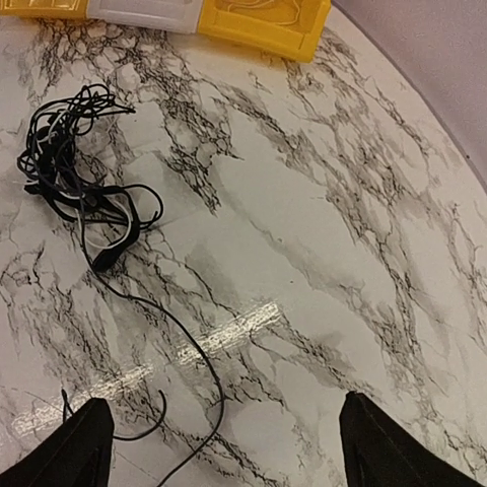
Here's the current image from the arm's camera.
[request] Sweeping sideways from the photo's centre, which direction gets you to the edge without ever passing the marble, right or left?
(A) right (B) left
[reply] (B) left
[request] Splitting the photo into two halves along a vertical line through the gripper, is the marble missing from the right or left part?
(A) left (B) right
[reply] (A) left
